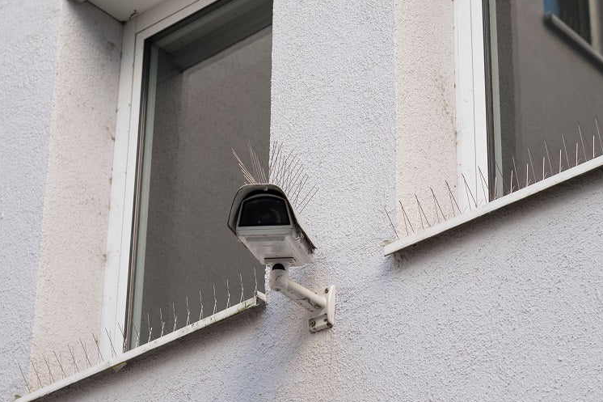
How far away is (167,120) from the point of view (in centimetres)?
940

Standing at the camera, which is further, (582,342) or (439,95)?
(439,95)

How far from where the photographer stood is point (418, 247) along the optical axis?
6.72m

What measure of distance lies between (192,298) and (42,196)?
0.84 meters

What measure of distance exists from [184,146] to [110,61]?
30.8 inches

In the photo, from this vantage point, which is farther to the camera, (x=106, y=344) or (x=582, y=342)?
(x=106, y=344)

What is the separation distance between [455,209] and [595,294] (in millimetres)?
1436

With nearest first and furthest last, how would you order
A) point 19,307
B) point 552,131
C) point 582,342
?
1. point 582,342
2. point 552,131
3. point 19,307

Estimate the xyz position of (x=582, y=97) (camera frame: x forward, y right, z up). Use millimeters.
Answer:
(7058, 903, 332)

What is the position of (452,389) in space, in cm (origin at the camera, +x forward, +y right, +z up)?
(624, 43, -53)

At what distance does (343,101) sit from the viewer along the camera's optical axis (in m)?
7.45

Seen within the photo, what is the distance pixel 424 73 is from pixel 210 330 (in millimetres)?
1139

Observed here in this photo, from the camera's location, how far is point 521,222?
6336 mm

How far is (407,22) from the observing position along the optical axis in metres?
7.51

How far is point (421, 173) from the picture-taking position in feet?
23.6

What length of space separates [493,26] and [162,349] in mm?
1635

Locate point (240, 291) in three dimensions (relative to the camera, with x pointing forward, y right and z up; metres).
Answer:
(8.18, -0.23, -0.34)

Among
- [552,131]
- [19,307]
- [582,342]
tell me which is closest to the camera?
[582,342]

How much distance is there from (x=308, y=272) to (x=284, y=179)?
18.1 inches

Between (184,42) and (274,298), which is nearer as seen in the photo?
(274,298)

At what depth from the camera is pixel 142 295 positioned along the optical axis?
29.1 feet

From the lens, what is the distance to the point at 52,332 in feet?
28.0

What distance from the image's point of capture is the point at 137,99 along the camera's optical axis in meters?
9.61
